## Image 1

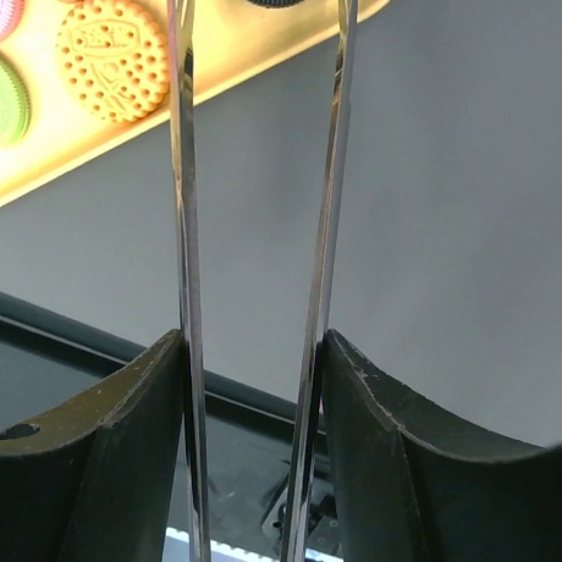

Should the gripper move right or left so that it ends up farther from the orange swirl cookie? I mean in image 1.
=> right
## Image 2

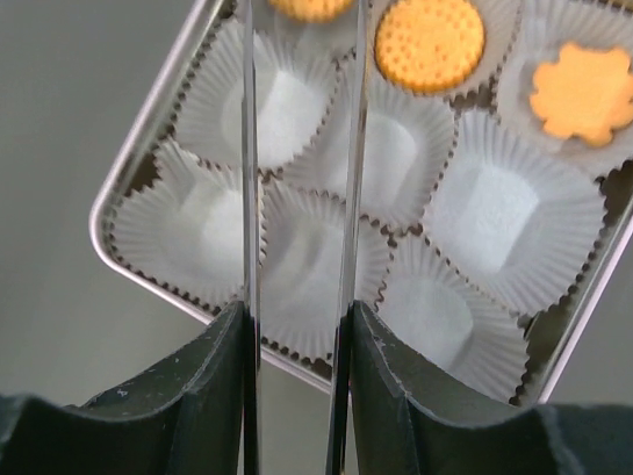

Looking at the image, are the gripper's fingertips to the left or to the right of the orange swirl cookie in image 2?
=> left
